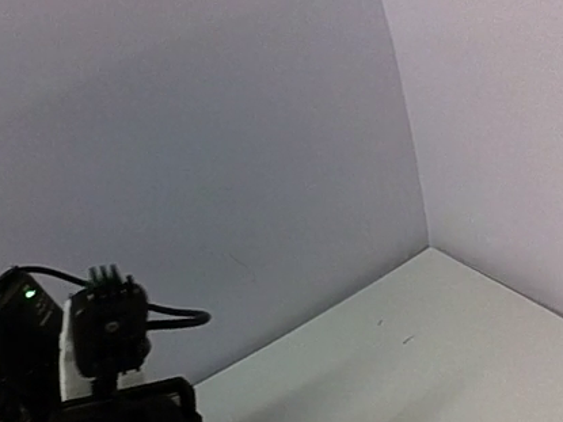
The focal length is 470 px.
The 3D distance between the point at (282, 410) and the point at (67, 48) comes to 54.4 centimeters.
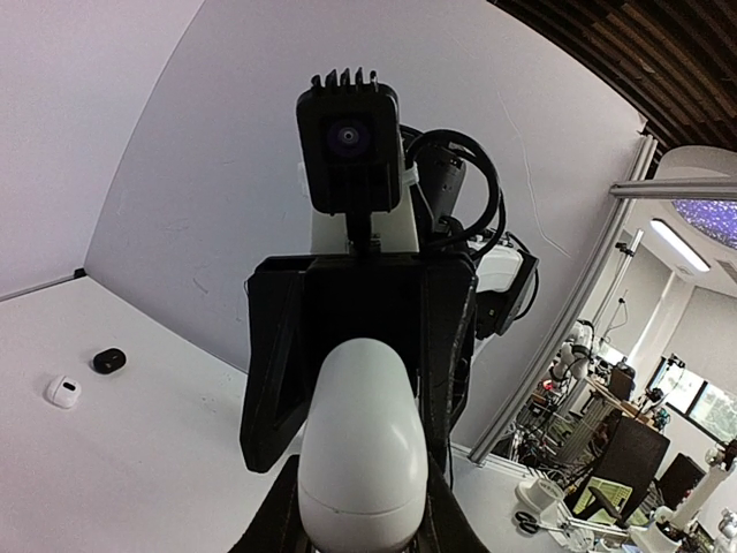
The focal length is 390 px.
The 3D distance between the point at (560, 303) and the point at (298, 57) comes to 77.6 centimeters.
